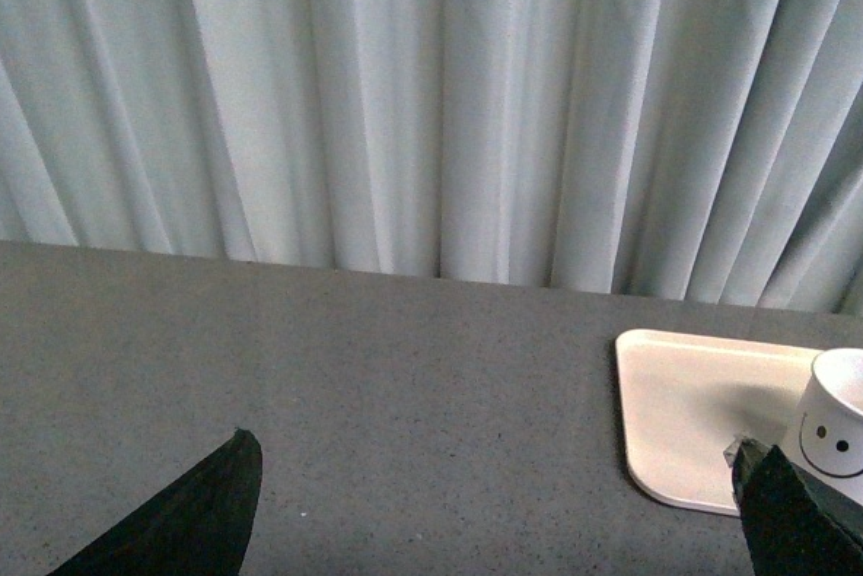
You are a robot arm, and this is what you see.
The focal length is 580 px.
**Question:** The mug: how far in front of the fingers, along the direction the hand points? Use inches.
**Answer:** 8.0 inches

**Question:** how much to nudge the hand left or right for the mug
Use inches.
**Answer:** right 9.7 inches

